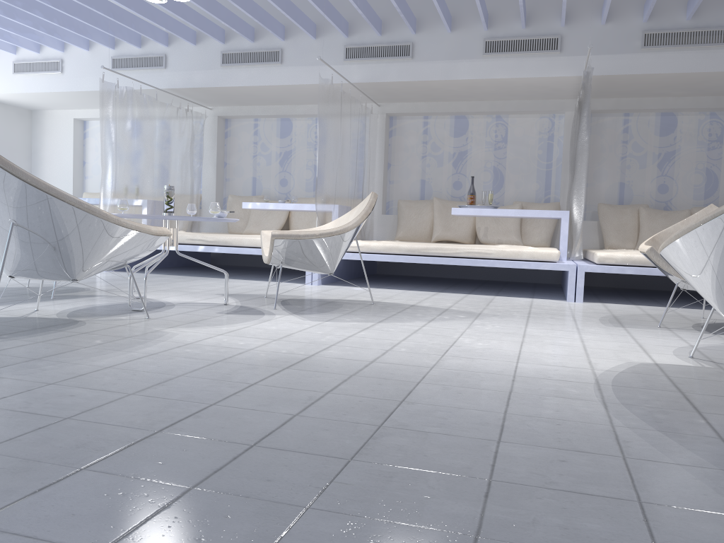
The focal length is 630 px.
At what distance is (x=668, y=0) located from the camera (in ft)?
18.2

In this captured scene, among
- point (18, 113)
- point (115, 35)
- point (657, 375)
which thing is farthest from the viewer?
point (18, 113)

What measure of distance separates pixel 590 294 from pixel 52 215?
4.58m

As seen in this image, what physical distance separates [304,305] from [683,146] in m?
4.84

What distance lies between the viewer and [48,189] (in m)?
2.62

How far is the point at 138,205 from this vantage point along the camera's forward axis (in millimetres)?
6709

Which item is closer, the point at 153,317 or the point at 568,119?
the point at 153,317

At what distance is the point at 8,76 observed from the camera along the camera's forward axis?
7605 millimetres

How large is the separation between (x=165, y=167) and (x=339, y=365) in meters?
5.51

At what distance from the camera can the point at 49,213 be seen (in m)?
2.67

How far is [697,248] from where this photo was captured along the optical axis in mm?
2250

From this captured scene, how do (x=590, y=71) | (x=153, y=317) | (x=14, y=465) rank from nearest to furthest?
(x=14, y=465) → (x=153, y=317) → (x=590, y=71)

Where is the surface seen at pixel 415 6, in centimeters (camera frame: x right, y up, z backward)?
(53, 261, -617)

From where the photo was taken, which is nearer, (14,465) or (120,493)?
(120,493)

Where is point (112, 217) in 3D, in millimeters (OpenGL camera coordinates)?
(-1098, 238, -2762)

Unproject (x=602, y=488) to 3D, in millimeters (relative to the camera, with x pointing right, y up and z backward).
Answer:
(473, -427, -1234)

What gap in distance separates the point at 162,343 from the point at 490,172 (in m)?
5.40

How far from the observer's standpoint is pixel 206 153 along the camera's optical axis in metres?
8.01

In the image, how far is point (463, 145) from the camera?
23.9 feet

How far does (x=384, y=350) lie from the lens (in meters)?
2.60

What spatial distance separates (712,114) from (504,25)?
2.49 m

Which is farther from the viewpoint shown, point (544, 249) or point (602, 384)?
point (544, 249)

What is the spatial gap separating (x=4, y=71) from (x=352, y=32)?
14.5ft
